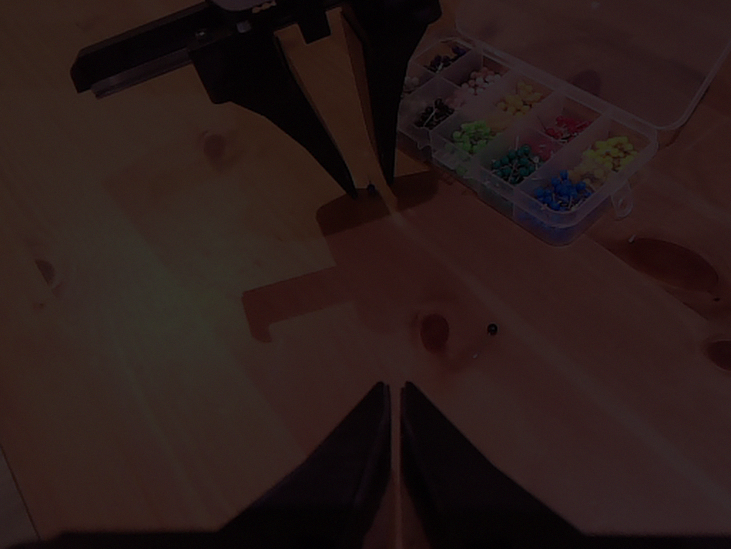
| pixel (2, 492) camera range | 235 millimeters |
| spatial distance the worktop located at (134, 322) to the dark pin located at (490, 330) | 145 millimeters |
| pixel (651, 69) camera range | 307 millimeters |
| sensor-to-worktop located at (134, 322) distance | 270 millimeters |
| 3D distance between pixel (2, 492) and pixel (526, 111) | 259 millimeters |
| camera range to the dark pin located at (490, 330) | 238 millimeters |
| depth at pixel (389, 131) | 266 millimeters |
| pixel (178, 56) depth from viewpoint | 235 millimeters |
